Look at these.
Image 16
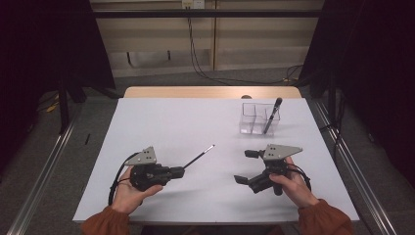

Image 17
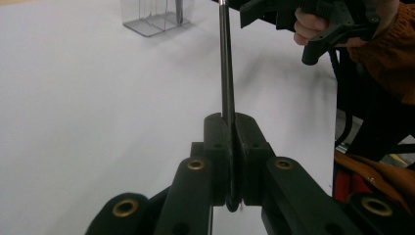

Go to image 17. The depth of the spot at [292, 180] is 6.3 cm.
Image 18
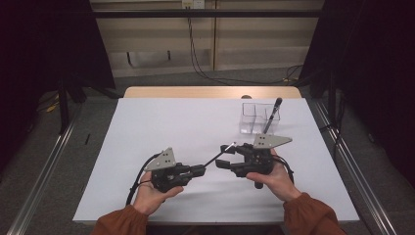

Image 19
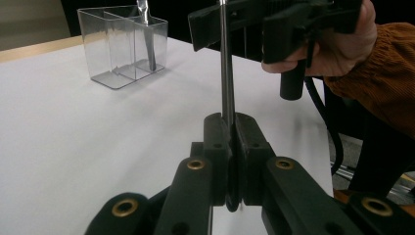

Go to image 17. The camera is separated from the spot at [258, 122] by 25.6 cm.
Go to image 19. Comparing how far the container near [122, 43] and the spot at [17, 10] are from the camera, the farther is the spot at [17, 10].
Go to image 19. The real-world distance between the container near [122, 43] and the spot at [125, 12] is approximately 8.6 cm.
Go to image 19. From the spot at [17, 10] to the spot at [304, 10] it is 164.4 cm.
